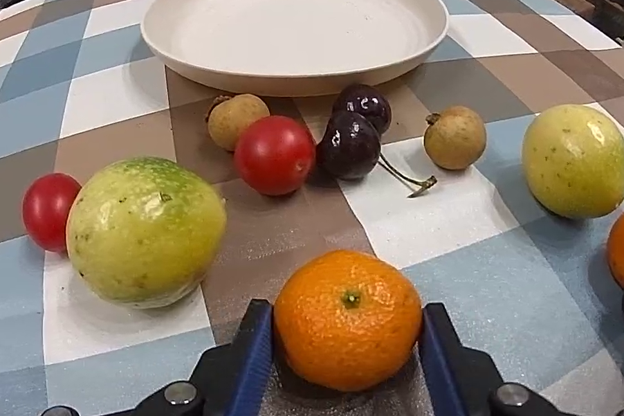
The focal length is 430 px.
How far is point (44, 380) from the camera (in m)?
0.111
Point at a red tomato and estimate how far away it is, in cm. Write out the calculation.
Position in the image: (274, 154)
Opposite edges: (255, 190), (294, 118)
Apparent span = sqrt((294 - 255)^2 + (190 - 118)^2) = 82 px
Actual span ≈ 3.1 cm
Distance from the camera = focal length * actual span / apparent span = 430 * 3.1 / 82 = 16.3 cm
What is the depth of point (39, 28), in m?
0.283
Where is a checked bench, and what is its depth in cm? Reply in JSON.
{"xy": [496, 252], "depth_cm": 16.2}
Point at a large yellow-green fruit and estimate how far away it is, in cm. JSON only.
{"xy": [144, 240], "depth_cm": 10.7}
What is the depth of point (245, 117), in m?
0.173
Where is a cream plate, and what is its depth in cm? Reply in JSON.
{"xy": [295, 24], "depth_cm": 27.1}
